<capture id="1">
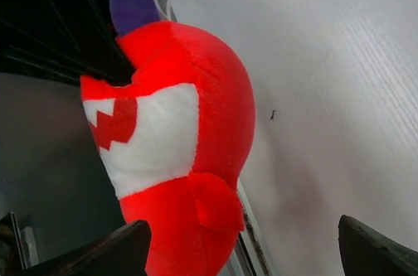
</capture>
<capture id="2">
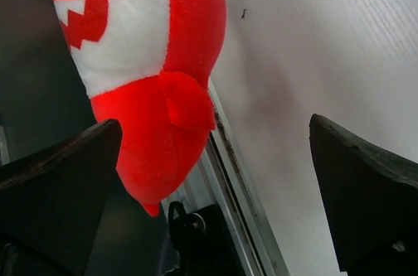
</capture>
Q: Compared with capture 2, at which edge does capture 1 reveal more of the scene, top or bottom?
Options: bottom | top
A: top
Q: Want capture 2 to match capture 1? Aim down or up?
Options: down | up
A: up
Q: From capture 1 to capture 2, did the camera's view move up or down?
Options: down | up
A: down
